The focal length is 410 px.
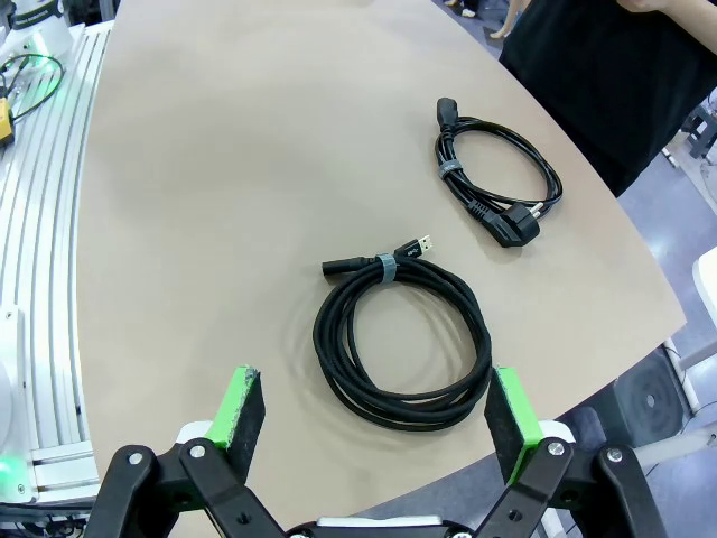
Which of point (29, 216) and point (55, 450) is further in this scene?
point (29, 216)

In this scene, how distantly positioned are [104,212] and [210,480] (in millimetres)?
328

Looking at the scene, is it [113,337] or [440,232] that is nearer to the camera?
[113,337]

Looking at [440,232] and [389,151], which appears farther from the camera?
[389,151]

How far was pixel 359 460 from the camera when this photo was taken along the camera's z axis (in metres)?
0.254

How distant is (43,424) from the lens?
0.333 meters

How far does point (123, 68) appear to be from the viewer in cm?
42.7

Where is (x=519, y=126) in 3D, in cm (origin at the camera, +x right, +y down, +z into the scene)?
(20.8, -19.8, 47.8)

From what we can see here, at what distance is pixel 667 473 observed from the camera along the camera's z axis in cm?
113.0

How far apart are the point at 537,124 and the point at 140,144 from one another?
48.8 centimetres

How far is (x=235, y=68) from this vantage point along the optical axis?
44.6 centimetres

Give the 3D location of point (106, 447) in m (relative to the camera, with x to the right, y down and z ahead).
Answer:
(-0.173, 0.116, 0.224)

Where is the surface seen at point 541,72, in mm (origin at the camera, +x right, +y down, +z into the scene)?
(320, -362, 603)

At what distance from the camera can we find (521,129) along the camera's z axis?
0.475 metres

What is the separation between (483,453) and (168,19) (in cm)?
71.0

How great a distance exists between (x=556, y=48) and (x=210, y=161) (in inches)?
22.79

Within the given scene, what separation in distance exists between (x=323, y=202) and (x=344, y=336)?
0.129m

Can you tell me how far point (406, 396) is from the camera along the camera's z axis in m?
0.260

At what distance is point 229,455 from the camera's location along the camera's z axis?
90mm

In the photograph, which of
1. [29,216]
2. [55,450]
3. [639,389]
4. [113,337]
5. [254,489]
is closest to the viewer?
[254,489]

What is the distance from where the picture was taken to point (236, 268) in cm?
31.0

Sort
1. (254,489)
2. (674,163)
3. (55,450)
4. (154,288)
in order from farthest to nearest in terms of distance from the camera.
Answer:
(674,163)
(55,450)
(154,288)
(254,489)

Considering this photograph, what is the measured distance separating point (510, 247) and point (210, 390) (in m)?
0.290
